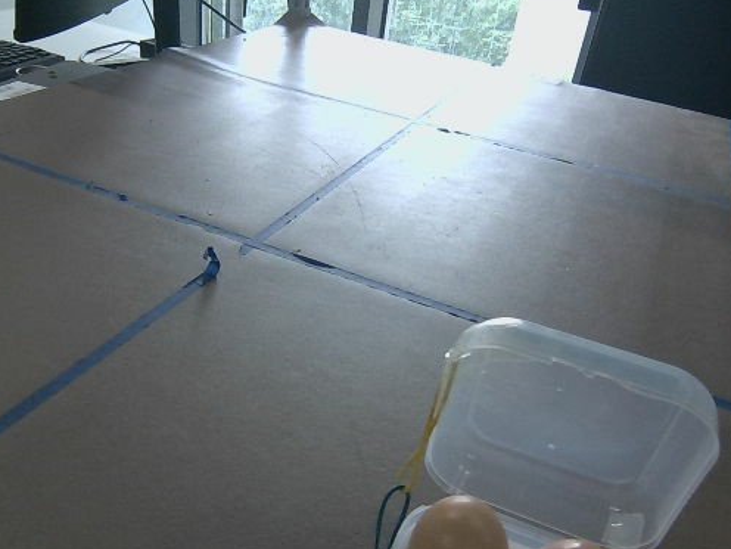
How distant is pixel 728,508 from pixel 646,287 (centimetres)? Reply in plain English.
Measured in 3D, the distance from pixel 646,287 to pixel 728,508 is 24.8 cm.
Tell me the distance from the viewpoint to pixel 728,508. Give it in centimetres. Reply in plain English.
From the viewpoint of this photo, pixel 728,508 is 37.8 cm away.
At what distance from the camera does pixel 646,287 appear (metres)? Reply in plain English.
Looking through the camera, pixel 646,287 is about 0.591 m away.
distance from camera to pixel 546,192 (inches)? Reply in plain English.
The depth of pixel 546,192 is 29.4 in.
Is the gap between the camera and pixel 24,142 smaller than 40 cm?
No.
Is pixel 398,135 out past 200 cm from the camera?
No.
